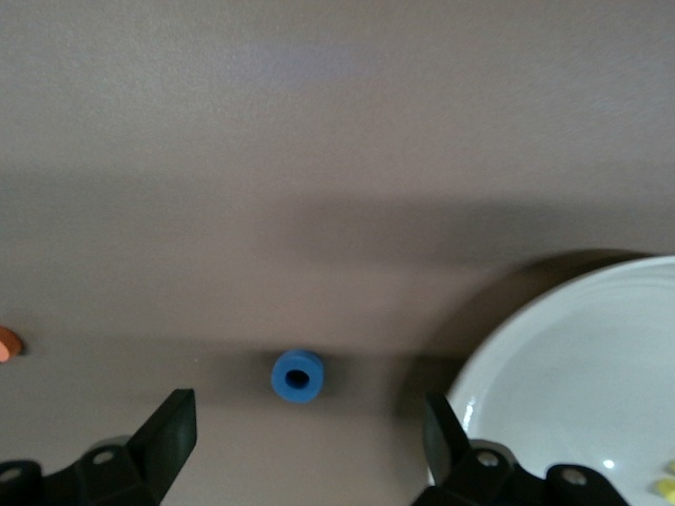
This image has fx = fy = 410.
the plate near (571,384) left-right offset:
right 12.5 centimeters
